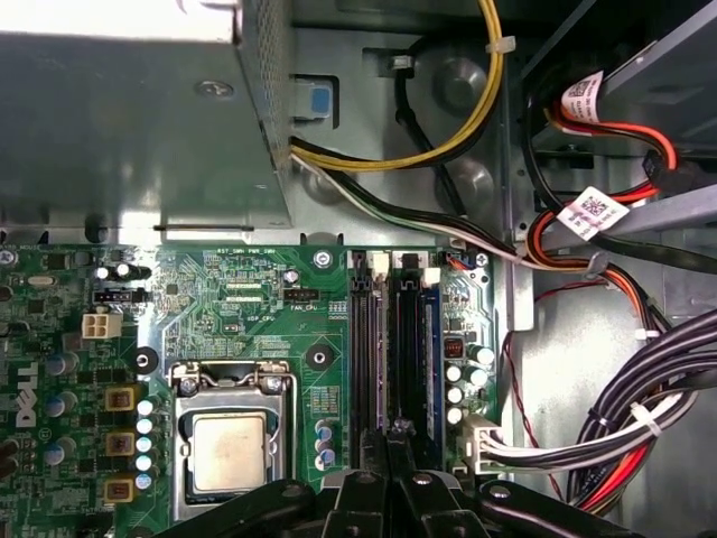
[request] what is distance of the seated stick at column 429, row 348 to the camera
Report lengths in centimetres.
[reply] Around 18.4 cm
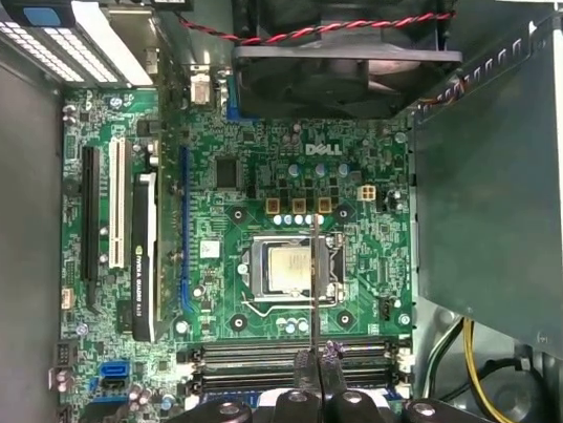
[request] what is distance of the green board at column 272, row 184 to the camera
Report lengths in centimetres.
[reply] Around 29.7 cm
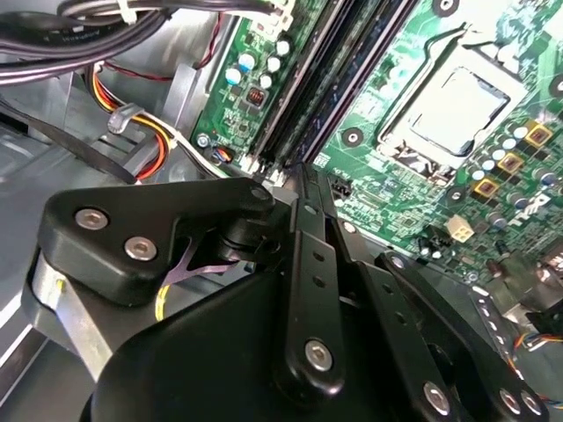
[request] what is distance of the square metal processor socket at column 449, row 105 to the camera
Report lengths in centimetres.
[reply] Around 17.8 cm
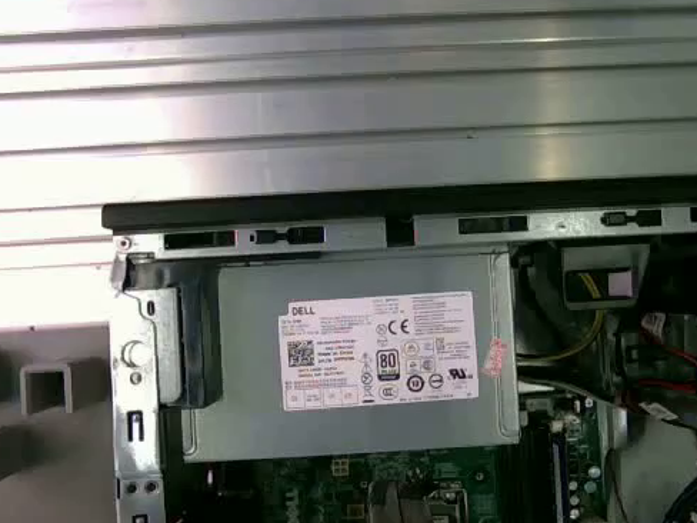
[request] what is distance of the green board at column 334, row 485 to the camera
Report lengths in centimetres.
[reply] Around 35.6 cm
